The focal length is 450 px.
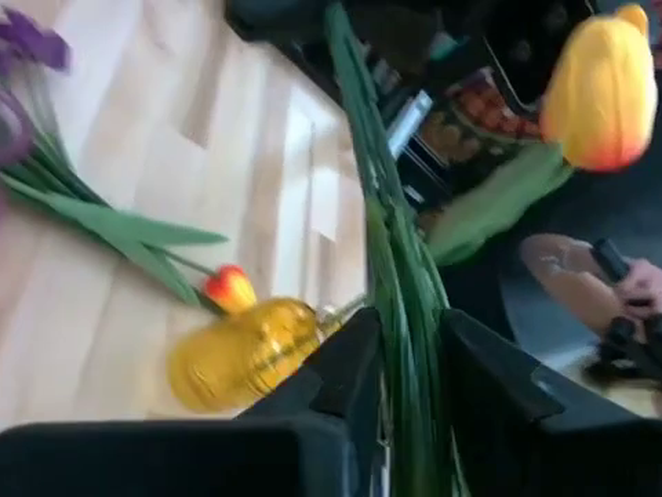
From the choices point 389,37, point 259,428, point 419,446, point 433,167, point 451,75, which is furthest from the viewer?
point 433,167

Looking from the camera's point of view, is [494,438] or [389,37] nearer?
[494,438]

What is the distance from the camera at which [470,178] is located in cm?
77.8

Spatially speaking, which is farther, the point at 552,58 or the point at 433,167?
the point at 433,167

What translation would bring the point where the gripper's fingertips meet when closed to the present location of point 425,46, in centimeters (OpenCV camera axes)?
(1.6, -9.6, 5.6)

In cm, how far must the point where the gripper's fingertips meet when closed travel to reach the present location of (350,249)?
43.5

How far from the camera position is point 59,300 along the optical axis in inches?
11.03

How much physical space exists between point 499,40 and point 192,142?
297mm

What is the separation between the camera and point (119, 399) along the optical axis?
0.285 m

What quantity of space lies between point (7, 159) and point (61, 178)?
0.115m

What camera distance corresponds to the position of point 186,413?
0.314m

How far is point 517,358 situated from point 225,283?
0.291 meters

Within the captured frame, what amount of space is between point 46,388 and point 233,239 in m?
0.183

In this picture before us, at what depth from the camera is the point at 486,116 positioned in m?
2.397

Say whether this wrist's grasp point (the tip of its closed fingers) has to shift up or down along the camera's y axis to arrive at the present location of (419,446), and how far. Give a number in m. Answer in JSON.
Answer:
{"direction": "down", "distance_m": 0.020}

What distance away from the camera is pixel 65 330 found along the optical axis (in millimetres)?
277

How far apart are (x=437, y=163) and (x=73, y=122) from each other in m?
0.617

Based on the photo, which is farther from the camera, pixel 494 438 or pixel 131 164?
pixel 131 164

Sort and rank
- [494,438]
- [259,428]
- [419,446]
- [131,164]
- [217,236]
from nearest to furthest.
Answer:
[259,428] < [494,438] < [419,446] < [217,236] < [131,164]

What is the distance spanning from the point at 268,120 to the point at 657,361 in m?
0.731

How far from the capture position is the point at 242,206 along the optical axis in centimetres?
42.6

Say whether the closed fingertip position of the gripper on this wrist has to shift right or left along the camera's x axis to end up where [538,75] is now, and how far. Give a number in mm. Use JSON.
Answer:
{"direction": "right", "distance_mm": 63}

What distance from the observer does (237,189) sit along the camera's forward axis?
42.9cm

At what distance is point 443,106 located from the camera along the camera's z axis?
264.7 cm

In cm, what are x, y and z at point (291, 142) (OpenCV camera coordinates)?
(-4.4, -12.2, 52.3)

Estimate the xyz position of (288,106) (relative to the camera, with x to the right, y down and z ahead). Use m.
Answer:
(-0.049, -0.170, 0.544)

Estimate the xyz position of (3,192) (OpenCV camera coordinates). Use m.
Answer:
(-0.192, -0.033, 0.278)
